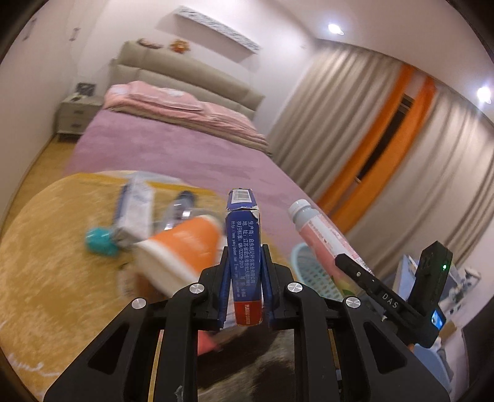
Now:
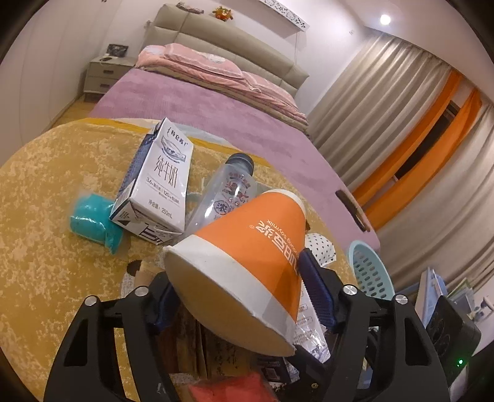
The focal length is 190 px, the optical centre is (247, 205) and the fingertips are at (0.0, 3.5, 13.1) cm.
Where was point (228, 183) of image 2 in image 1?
[176, 213]
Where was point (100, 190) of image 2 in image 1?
[99, 224]
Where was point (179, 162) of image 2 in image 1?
[145, 203]
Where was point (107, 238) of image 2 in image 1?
[108, 252]
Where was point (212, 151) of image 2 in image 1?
[168, 190]
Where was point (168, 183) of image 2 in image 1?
[139, 217]
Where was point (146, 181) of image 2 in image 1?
[128, 217]
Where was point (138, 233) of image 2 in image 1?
[126, 247]
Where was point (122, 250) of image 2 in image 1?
[117, 257]
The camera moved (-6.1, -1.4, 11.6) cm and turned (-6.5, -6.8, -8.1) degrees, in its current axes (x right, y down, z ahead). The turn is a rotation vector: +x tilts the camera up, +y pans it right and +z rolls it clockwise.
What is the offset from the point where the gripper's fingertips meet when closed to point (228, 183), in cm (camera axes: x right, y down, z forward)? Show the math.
In image 1: (176, 213)
Lens distortion: too large to triangulate
Depth ≈ 19.0 cm
Right of the camera = (x - centre x) * depth / focal length = (228 - 247) * 19.0 / 190 = -1.9 cm
Down from the camera = (y - centre y) * depth / focal length = (183 - 205) * 19.0 / 190 = -2.2 cm
From the fingertips = (right, down, depth) - fingertips = (-1.9, -2.2, 19.0) - (0.0, 3.5, 13.1) = (-1.9, -5.7, 5.9) cm
Would closing now pinch that exact spot? no
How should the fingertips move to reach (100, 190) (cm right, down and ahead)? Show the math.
In image 1: (99, 224)
Lens distortion: too large to triangulate
Depth ≈ 15.1 cm
Right of the camera ≈ -15.0 cm
Down from the camera ≈ -1.6 cm
From the fingertips = (right, down, depth) - fingertips = (-15.0, -1.6, 15.1) - (0.0, 3.5, 13.1) = (-15.0, -5.1, 2.0) cm
Would closing now pinch that exact spot? no
